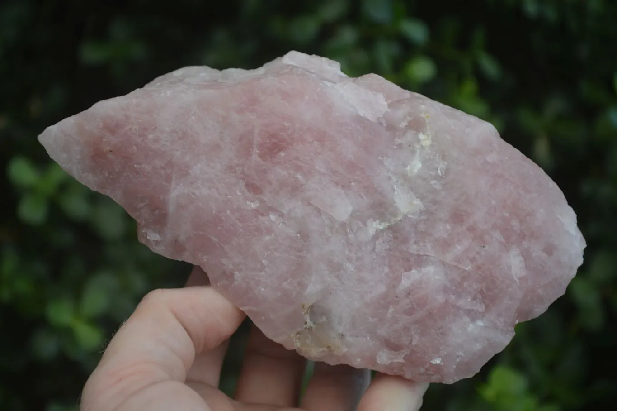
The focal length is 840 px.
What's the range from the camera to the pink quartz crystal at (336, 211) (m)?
0.260

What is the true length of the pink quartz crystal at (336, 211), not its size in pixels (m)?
0.165

